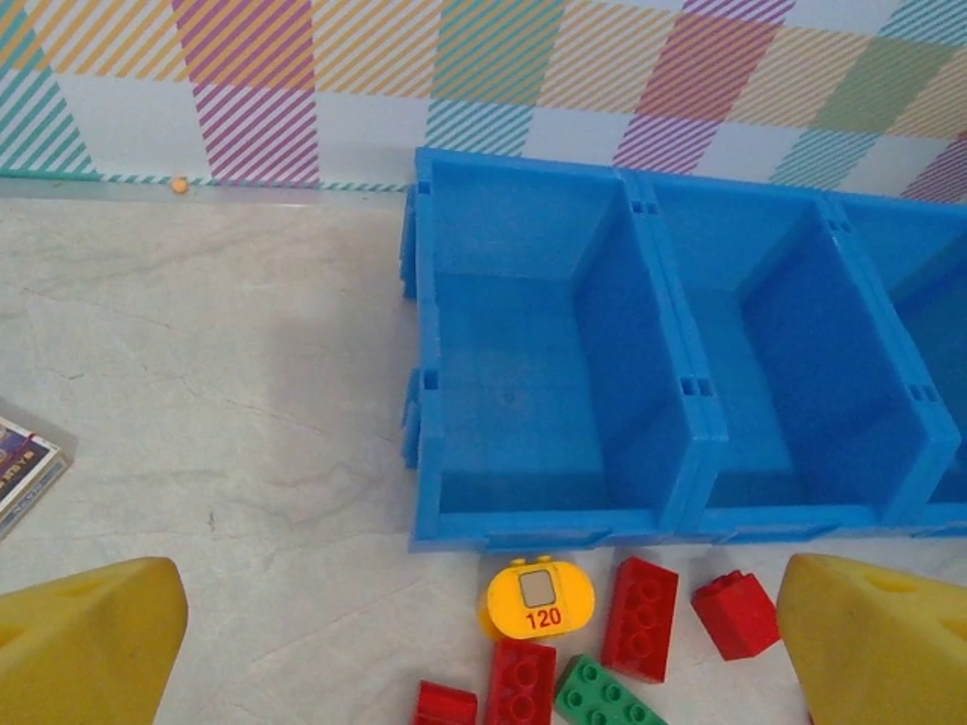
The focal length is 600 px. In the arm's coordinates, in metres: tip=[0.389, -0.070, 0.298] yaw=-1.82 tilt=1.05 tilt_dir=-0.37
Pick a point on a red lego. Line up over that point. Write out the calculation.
Red lego: pixel (645, 588)
Going straight down, the gripper lands at: (377, 707)
Gap right in the image ≈ 0.155 m
Gap up in the image ≈ 0.062 m
Image right, in the arm's axes = (cos(yaw), sin(yaw)) = (cos(-1.82), sin(-1.82)) = (-0.247, -0.969)
Image up, in the arm's axes = (-sin(yaw), cos(yaw)) = (0.969, -0.247)
Move = gap right * image right + gap up * image up = 0.155 * (-0.247, -0.969) + 0.062 * (0.969, -0.247) = (0.022, -0.166) m
New position = tip + move = (0.389, -0.070) + (0.022, -0.166) = (0.411, -0.236) m
Distance to move = sqrt(0.022^2 + (-0.166)^2) = 0.167 m
Lined up already (within 0.02 m)? 0.167 >= 0.02, so no
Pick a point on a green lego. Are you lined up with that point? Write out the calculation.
Green lego: pixel (593, 698)
Going straight down, the gripper lands at: (377, 707)
Gap right in the image ≈ 0.117 m
Gap up in the image ≈ 0.004 m
Image right, in the arm's axes = (cos(yaw), sin(yaw)) = (cos(-1.82), sin(-1.82)) = (-0.247, -0.969)
Image up, in the arm's axes = (-sin(yaw), cos(yaw)) = (0.969, -0.247)
Move = gap right * image right + gap up * image up = 0.117 * (-0.247, -0.969) + 0.004 * (0.969, -0.247) = (-0.025, -0.114) m
New position = tip + move = (0.389, -0.070) + (-0.025, -0.114) = (0.364, -0.184) m
Distance to move = sqrt((-0.025)^2 + (-0.114)^2) = 0.117 m
Lined up (within 0.02 m)? 0.117 >= 0.02, so no
